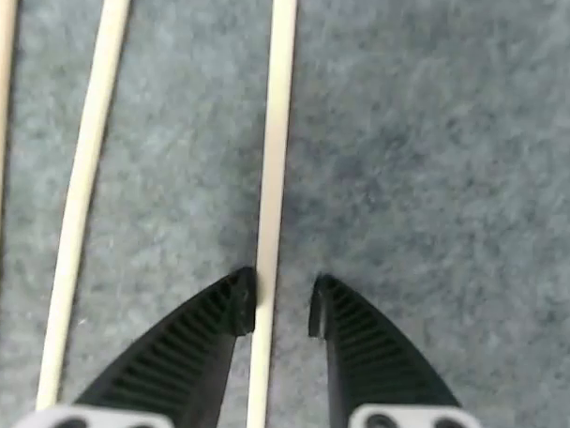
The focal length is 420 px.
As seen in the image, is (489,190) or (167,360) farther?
(489,190)

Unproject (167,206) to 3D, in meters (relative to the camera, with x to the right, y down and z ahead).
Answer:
(-0.037, -0.002, 0.132)

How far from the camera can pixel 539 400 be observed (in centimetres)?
14.2

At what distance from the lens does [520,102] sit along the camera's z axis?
119mm

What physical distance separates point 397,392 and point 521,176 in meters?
0.076

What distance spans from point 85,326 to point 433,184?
0.400 ft

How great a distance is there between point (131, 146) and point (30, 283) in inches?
2.30

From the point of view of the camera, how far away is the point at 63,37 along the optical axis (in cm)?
12.1

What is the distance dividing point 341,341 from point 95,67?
101 millimetres

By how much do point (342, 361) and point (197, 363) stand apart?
0.105 feet

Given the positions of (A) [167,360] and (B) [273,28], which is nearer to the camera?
(A) [167,360]

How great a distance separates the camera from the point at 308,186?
0.129 m

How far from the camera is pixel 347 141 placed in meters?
0.124

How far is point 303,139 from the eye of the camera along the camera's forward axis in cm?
12.5

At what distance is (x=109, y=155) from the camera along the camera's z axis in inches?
5.08

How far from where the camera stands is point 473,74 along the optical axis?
0.386ft

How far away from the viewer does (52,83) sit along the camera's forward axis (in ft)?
0.407

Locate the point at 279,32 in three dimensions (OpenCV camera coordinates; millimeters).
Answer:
(-1, -50, 118)

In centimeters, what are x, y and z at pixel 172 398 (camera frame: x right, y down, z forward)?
(-2.2, 3.6, 8.4)

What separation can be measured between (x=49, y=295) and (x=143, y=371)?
7.1cm
